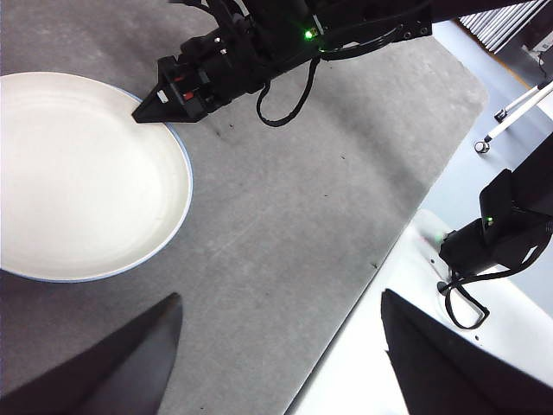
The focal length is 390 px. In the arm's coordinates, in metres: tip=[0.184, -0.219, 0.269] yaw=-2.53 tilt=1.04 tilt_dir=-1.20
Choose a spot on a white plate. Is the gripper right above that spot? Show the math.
White plate: at (79, 173)
Where the gripper would land: below the picture
Gap right in the picture ≈ -0.114 m
Gap up in the picture ≈ 0.180 m
Picture right, in the arm's axes = (cos(yaw), sin(yaw)) = (cos(-2.53), sin(-2.53)) = (-0.819, -0.574)
Picture up, in the arm's axes = (-sin(yaw), cos(yaw)) = (0.574, -0.819)
Move = gap right × picture right + gap up × picture up = -0.114 × (-0.819, -0.574) + 0.180 × (0.574, -0.819) = (0.197, -0.082) m
Goal = tip + move = (0.184, -0.219) + (0.197, -0.082) = (0.381, -0.301) m
Distance to move = √(0.197² + (-0.082)²) = 0.213 m
Lined up (within 0.02 m)? 0.213 ≥ 0.02, so no
